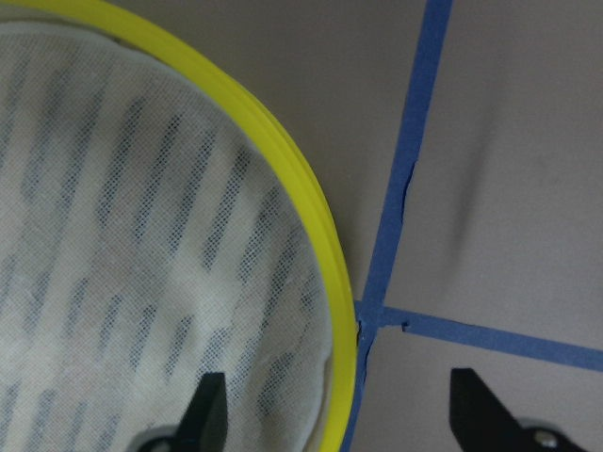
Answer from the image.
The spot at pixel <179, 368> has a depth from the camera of 17.5 centimetres.
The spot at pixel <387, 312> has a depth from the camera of 19.2 centimetres.
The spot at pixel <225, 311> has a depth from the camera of 17.1 centimetres.
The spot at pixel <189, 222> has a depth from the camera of 16.5 centimetres.
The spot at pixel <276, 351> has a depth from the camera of 17.2 centimetres.
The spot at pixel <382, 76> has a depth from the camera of 17.4 centimetres.
